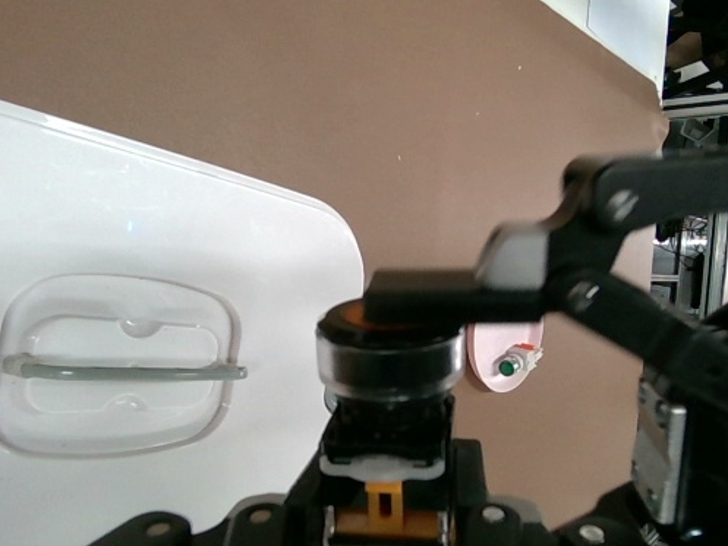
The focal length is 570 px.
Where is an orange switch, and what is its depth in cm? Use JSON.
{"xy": [387, 357], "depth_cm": 11.7}
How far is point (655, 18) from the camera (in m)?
1.30
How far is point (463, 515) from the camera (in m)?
0.12
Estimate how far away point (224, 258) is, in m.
0.34
